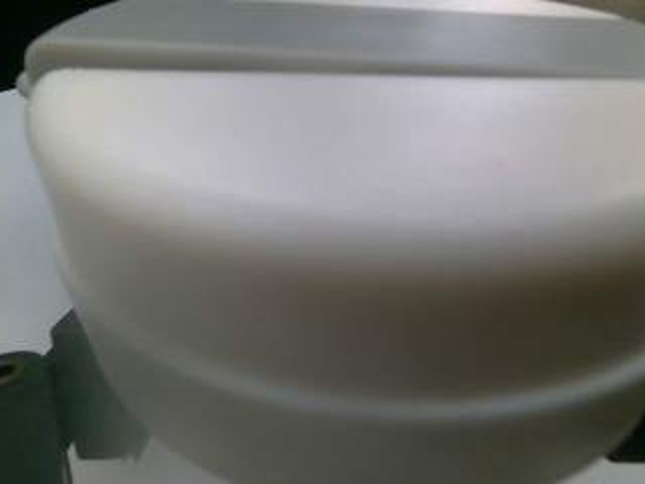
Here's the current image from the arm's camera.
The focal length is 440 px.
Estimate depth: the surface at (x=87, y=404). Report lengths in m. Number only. 0.071
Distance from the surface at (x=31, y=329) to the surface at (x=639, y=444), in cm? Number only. 19.1
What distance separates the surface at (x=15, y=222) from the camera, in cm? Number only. 21.6
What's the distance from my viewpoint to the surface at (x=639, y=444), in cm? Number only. 7.7
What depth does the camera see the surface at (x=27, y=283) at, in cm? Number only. 18.4
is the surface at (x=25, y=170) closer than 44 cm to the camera yes
